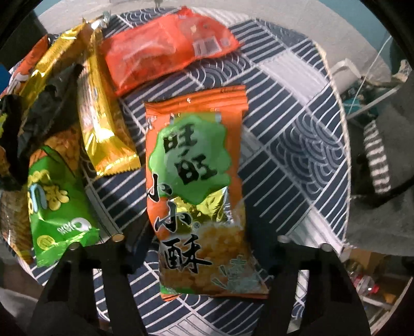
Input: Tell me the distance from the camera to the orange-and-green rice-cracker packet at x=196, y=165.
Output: Roughly 94 millimetres from the viewpoint.
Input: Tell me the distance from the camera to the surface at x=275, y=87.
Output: Roughly 144 millimetres from the viewpoint.
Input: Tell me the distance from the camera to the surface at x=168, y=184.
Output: Roughly 93 millimetres from the viewpoint.
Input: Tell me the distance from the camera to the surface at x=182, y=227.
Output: Roughly 86 millimetres from the viewpoint.
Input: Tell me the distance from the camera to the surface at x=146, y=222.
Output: Roughly 91 millimetres from the viewpoint.
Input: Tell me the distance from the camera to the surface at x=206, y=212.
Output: Roughly 88 millimetres from the viewpoint.
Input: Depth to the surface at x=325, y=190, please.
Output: It's 119 millimetres away.
